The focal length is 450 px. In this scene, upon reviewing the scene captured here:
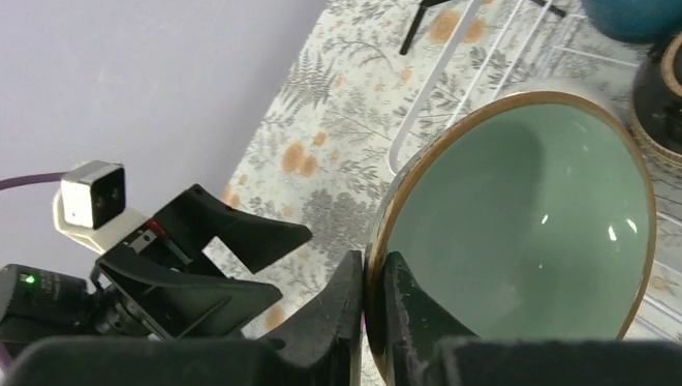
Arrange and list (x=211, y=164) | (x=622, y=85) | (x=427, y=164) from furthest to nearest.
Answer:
(x=211, y=164) → (x=622, y=85) → (x=427, y=164)

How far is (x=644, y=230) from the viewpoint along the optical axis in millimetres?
167

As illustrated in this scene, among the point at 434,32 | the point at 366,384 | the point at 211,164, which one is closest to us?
the point at 366,384

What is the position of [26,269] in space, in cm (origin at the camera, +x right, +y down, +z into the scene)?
(-23.2, 5.7, 34.6)

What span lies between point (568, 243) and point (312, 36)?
57.5 centimetres

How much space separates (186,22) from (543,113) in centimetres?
60.3

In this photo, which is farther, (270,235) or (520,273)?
(270,235)

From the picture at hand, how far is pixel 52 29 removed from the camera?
1.883ft

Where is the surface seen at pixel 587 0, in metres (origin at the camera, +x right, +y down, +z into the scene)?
(0.185, -0.144, 0.322)

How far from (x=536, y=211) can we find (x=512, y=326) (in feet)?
0.16

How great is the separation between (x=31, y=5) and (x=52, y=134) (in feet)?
0.53

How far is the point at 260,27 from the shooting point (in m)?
0.70

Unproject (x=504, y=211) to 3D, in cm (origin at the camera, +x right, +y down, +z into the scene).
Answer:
(6.8, 0.8, 18.0)

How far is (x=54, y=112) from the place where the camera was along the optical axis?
61.8 centimetres

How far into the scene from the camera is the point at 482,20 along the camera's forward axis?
0.46 meters

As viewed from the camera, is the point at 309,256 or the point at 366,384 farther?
the point at 309,256

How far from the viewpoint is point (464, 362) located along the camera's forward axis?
0.105ft

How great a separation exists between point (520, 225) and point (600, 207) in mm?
33

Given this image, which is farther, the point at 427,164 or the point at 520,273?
the point at 520,273

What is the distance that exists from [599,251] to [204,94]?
0.64 meters

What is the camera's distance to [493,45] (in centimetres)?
43.4

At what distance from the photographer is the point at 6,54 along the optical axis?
1.851 ft

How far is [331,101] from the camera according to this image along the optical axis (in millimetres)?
603
